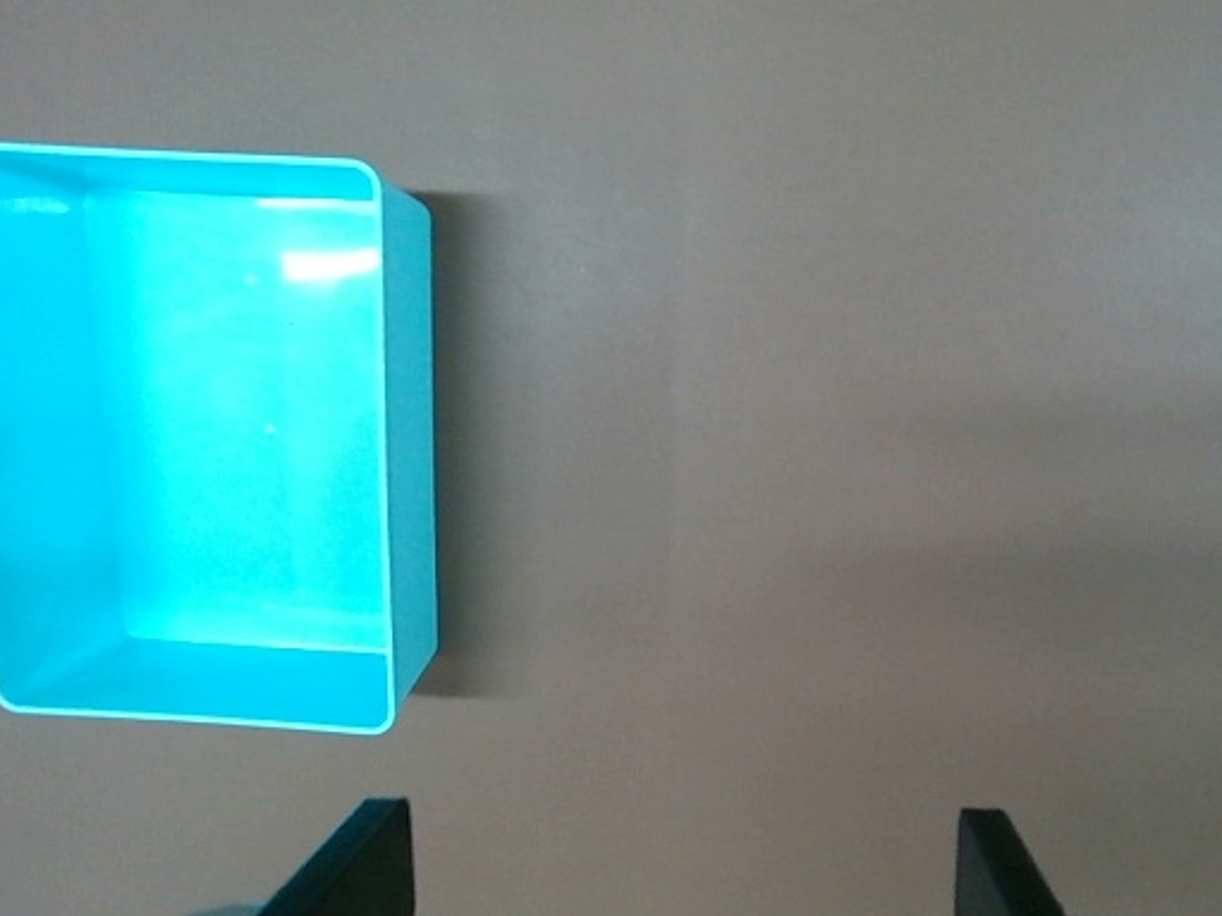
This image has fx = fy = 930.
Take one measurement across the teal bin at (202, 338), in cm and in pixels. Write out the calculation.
Physical span ~ 32.4 cm
Opposite edges: (204, 154), (204, 721)
Span in the image = 721 - 154 = 567 px
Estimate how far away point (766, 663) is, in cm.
63.5
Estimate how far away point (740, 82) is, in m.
0.56
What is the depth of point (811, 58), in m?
0.55
